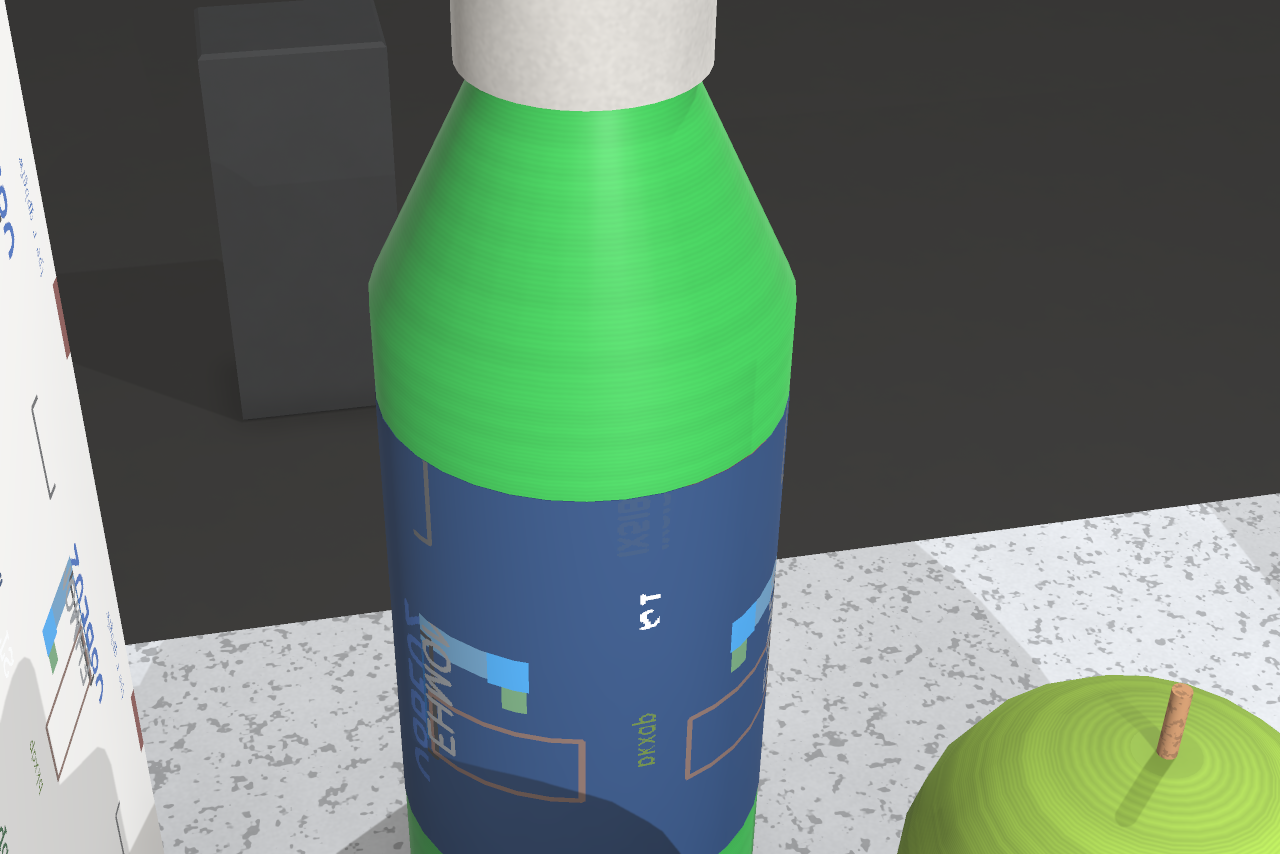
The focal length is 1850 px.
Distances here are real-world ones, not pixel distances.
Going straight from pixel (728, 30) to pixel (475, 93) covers 100 inches.
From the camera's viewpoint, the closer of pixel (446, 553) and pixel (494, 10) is pixel (494, 10).
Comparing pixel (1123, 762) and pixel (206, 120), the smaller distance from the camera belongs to pixel (1123, 762).
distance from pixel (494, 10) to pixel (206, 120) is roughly 60 inches
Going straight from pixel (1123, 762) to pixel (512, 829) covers 3 inches.
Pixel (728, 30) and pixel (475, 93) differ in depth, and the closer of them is pixel (475, 93).
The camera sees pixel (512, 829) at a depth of 10 inches.
